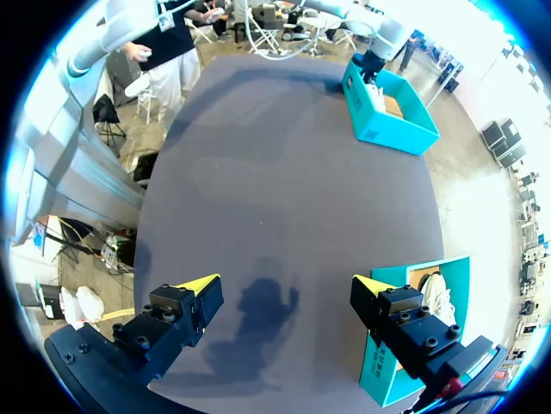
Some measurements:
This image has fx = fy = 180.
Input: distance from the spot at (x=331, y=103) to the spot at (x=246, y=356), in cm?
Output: It comes to 83.6 centimetres.
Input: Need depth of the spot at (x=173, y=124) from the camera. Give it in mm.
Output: I'd estimate 494 millimetres.
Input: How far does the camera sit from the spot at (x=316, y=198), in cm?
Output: 46.0 centimetres or so.
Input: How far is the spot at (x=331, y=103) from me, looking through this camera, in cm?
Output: 58.0 centimetres or so.
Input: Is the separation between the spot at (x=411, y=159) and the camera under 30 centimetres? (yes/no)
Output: no
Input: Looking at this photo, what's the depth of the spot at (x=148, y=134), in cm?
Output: That's 133.7 centimetres.
